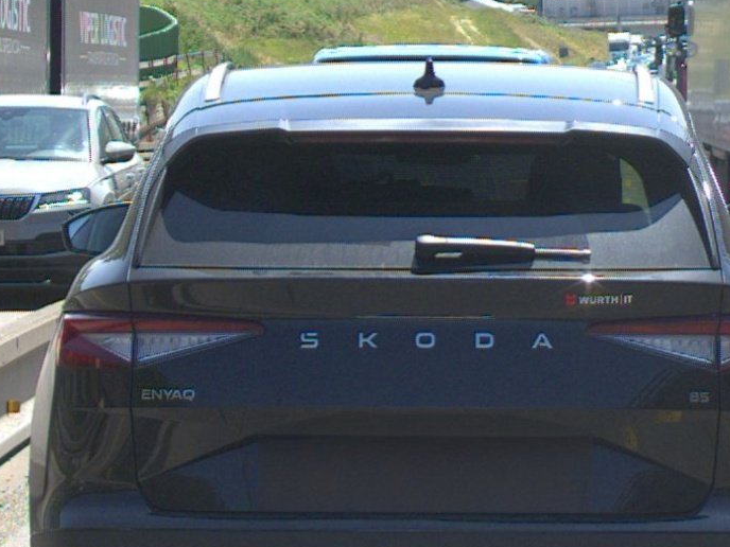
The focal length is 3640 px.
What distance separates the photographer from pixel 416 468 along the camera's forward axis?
751cm

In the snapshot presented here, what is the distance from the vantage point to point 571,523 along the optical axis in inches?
294

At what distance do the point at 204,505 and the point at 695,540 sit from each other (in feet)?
3.33

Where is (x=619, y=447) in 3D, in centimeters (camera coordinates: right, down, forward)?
(52, 35, 740)

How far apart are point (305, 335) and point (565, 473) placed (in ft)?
2.00

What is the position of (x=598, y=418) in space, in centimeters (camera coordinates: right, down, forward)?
(48, 30, 746)

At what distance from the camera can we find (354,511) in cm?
744

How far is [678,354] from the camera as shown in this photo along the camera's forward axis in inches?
297

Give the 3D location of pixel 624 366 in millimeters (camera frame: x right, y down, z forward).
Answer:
(529, 187, 7405)

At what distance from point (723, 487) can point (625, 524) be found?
0.72 feet

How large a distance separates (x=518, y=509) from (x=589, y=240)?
1.88 feet

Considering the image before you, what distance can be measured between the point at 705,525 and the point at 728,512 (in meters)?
0.06

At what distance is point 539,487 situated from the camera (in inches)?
294

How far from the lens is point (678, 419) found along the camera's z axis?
24.5 feet

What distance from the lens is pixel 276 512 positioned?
745 cm

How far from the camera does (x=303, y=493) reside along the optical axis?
24.4 ft

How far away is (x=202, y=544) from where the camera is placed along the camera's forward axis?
7525 mm
